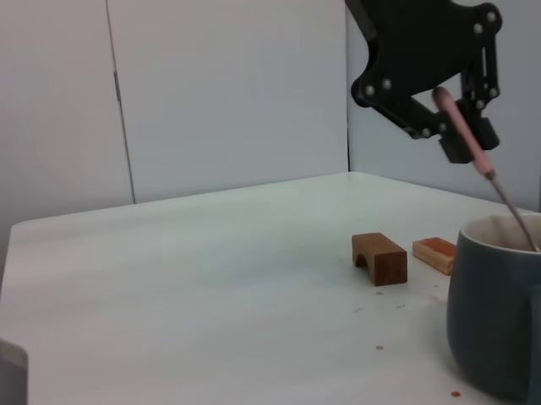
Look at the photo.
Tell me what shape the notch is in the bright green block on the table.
The notched block is brown, with an arched notch.

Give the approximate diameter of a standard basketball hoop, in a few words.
About 46 cm (18 inches)

Looking at this photo, what's the depth of the spot at 485,136? (in millimetres) Format: JSON
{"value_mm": 321}

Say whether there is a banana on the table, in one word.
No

Tell me the distance from the viewpoint to the grey cup at 497,316. (in millimetres) Format: JSON
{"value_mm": 270}

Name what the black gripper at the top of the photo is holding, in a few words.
A thin utensil with a pink handle

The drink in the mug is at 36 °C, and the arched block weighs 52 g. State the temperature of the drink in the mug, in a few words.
36 °C

